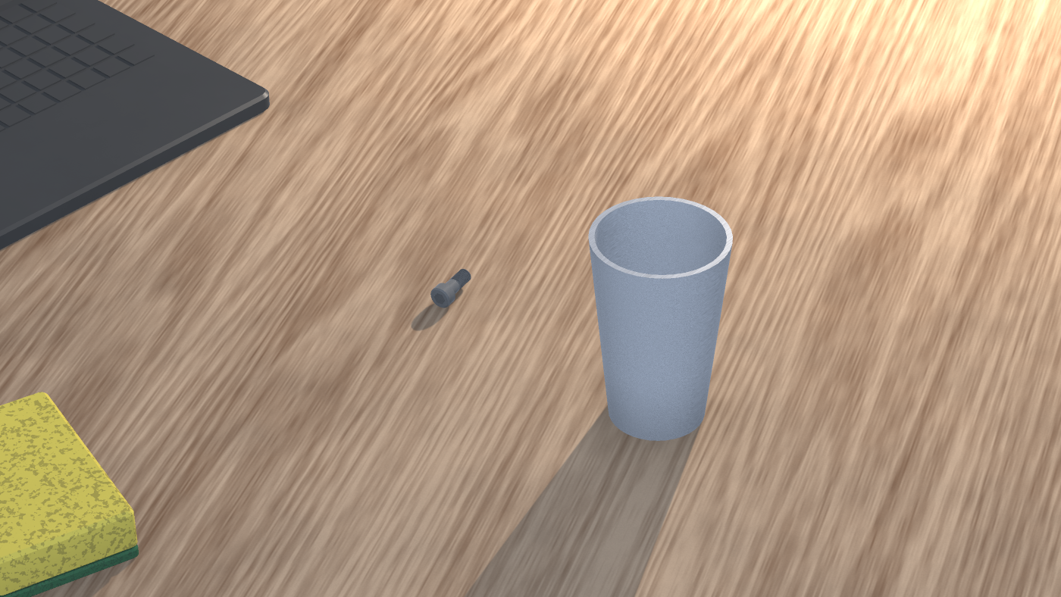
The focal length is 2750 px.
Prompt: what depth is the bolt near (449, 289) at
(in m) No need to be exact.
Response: about 1.5 meters

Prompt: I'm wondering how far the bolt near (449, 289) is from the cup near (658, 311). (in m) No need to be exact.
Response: about 0.2 meters

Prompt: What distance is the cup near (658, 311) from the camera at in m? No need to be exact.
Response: about 1.3 meters

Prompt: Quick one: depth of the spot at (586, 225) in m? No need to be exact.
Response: about 1.5 meters

